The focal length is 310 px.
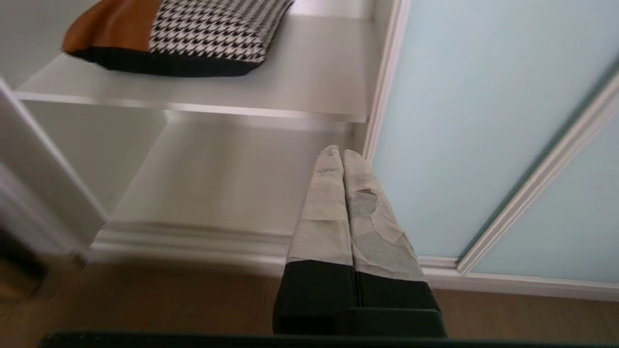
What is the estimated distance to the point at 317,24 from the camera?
0.873m

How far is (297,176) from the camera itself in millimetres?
1091

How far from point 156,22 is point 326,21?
46.7cm

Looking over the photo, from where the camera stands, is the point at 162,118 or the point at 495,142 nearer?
the point at 495,142

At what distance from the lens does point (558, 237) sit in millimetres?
755

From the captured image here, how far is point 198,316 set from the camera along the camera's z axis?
2.806 ft

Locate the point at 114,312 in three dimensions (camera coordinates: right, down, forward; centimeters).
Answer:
(-53.2, 37.7, 85.0)

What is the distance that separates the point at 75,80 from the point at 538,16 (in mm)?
827

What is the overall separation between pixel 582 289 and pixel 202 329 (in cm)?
111.9

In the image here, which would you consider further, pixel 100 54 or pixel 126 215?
pixel 126 215

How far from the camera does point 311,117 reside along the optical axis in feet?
2.060

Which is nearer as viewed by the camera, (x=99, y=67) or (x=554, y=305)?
(x=99, y=67)

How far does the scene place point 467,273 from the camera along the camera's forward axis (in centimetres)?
90.8

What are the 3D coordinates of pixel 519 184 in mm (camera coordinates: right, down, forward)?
(420, 21, 635)

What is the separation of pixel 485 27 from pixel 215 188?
87.0 cm

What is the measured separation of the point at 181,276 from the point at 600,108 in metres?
1.023

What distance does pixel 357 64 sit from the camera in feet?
2.423

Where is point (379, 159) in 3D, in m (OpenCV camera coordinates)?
(0.131, -0.028, 0.607)

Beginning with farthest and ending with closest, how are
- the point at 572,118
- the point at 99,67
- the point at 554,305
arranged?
1. the point at 554,305
2. the point at 99,67
3. the point at 572,118

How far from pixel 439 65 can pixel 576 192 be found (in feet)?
1.431

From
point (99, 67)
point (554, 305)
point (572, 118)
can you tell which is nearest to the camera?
point (572, 118)

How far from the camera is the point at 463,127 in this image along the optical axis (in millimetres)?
536

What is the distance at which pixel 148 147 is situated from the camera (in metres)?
1.134
